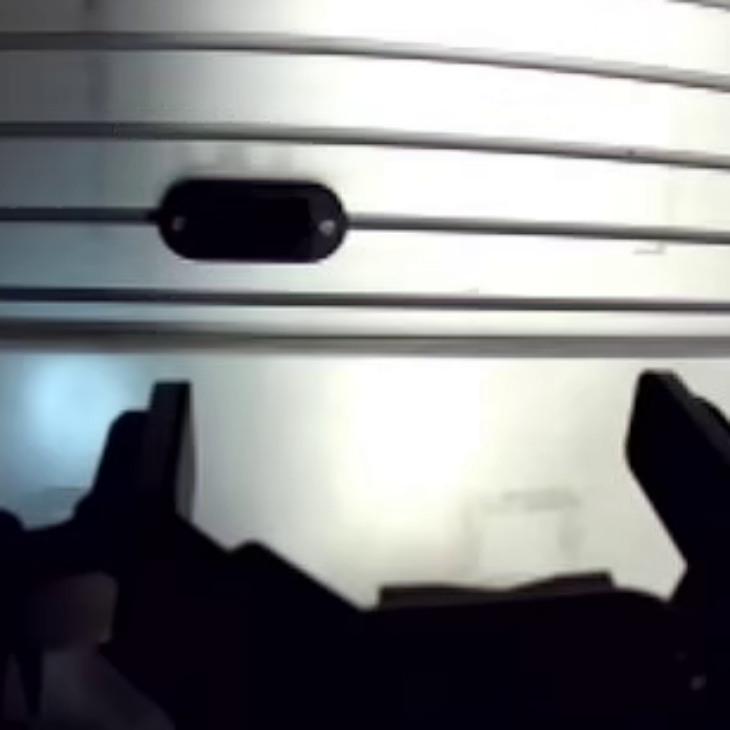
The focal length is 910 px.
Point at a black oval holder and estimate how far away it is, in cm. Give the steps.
Pixel: (252, 219)
Endpoints: (150, 217), (349, 223)
Size in the image = sqrt((349 - 150)^2 + (223 - 217)^2) = 199 px
Actual size: about 11.0 cm
Distance from the camera = focal length * actual size / size in the image = 910 * 11.0 / 199 = 50.3 cm
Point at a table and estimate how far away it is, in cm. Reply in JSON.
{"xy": [487, 74], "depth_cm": 47.8}
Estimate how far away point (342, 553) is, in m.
0.618
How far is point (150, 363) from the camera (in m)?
0.539
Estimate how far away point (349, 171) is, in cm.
50.1
